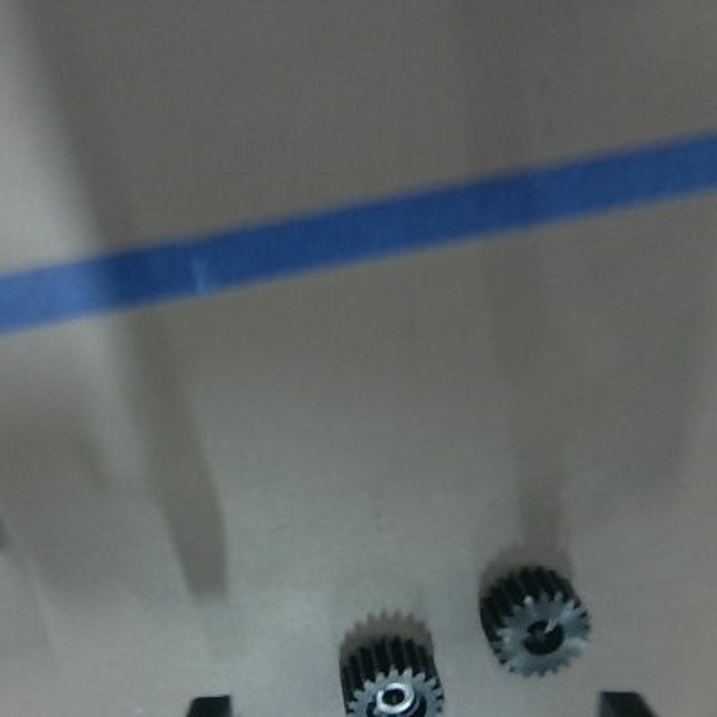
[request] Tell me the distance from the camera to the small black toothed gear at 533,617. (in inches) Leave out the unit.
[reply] 6.8
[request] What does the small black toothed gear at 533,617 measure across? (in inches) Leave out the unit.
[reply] 0.8
